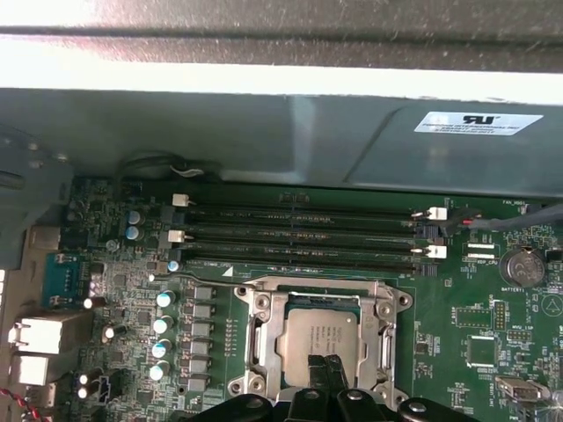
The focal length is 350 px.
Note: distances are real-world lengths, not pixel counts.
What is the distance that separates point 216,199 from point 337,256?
0.08 m

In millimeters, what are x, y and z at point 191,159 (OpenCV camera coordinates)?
(-47, -28, 181)

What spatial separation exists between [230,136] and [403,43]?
0.303 ft

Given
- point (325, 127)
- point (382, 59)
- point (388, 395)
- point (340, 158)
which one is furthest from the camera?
point (388, 395)

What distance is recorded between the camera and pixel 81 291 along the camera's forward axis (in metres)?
0.21

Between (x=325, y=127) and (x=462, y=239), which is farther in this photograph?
(x=462, y=239)

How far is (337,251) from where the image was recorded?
0.666 feet

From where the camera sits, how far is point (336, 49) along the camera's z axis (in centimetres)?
6.2

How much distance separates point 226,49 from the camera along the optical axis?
6.2 centimetres

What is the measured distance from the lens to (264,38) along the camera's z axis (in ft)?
0.20

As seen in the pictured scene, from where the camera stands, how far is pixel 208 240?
0.21 meters

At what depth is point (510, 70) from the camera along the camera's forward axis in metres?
0.06

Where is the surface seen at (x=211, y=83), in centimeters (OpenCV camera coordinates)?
(-1.3, -2.3, 6.2)

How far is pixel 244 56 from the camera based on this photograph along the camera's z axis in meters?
0.06

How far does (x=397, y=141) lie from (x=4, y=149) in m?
0.15

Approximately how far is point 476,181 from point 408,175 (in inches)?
1.47

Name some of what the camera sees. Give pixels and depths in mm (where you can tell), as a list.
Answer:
- cpu cover (254, 343): 199 mm
- thin wire lever (201, 278)
- case wall (263, 132): 134 mm

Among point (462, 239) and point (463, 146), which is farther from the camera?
point (462, 239)
